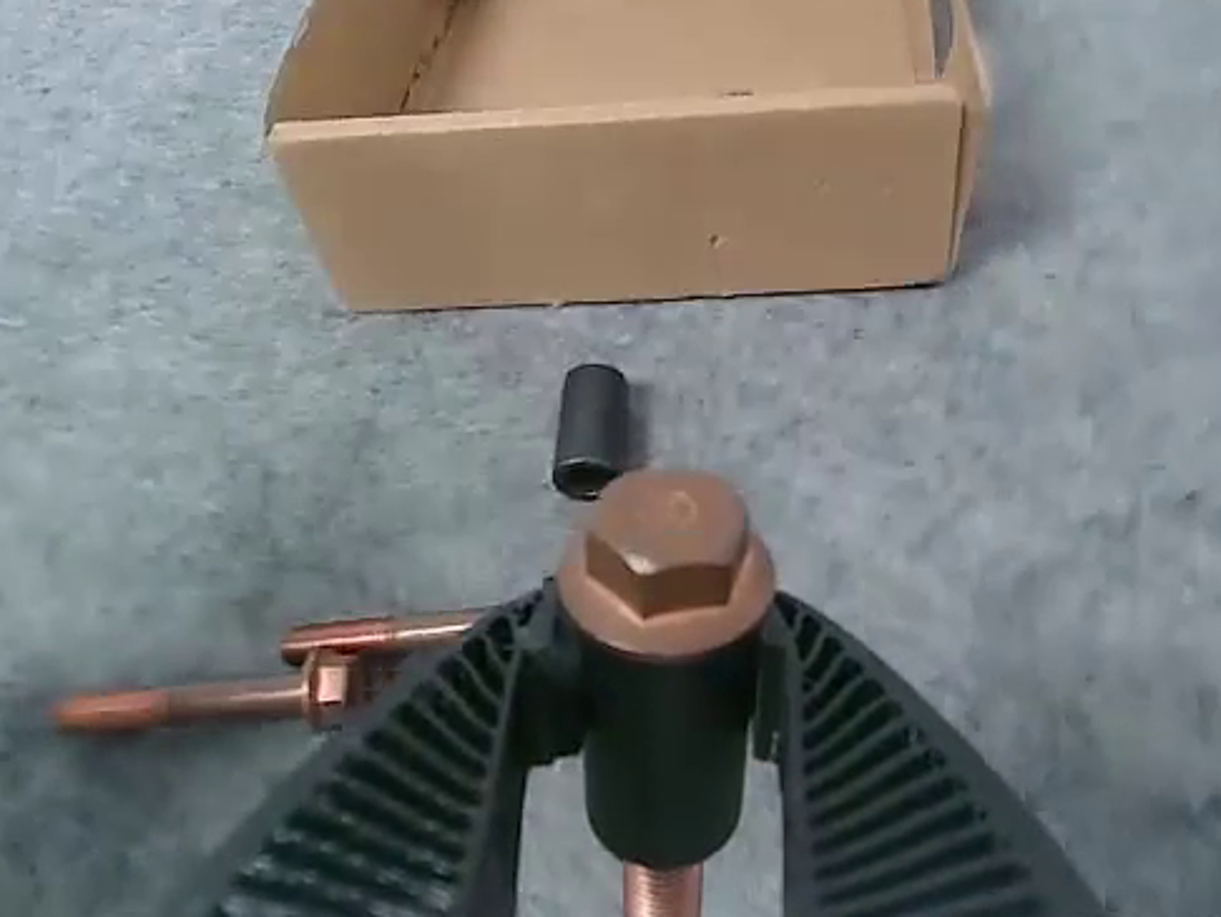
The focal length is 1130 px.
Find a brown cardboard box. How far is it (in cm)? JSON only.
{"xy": [649, 56], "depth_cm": 42.6}
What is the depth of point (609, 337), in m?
0.336
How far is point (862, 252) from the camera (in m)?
0.325
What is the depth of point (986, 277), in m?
0.340
